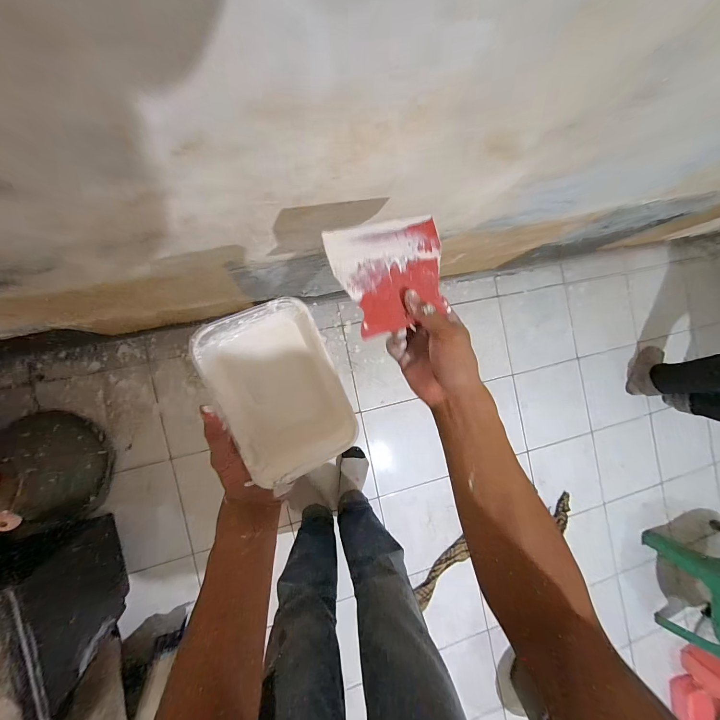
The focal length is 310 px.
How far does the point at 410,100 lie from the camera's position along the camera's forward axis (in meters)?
0.230

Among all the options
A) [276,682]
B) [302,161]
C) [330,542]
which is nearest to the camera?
[302,161]

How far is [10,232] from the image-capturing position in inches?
11.87

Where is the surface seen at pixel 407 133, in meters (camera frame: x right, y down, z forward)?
(0.041, -0.197, 0.266)

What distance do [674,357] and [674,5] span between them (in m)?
1.569

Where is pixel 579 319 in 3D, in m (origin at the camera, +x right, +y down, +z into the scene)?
(0.834, -0.153, 1.167)

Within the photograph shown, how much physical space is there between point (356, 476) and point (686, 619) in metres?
1.466

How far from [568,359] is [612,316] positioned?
24.3cm

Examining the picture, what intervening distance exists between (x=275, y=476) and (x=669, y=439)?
158.0 cm

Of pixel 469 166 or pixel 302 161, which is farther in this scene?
pixel 469 166

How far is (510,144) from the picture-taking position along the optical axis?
12.69 inches

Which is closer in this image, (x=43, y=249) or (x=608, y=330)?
(x=43, y=249)

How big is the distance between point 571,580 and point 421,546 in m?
0.891

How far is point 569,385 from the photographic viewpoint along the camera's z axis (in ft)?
3.946

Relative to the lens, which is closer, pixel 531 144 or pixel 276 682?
pixel 531 144

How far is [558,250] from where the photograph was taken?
1068 millimetres

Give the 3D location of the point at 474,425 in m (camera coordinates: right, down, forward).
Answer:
(0.113, 0.064, 0.303)

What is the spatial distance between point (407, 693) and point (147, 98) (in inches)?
29.77

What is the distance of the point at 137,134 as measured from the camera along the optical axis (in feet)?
0.681

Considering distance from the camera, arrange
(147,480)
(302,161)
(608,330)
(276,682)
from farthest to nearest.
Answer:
(608,330)
(147,480)
(276,682)
(302,161)

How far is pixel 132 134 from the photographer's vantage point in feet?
0.680

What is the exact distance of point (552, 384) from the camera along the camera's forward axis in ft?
4.069

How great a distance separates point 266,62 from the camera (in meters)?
0.182
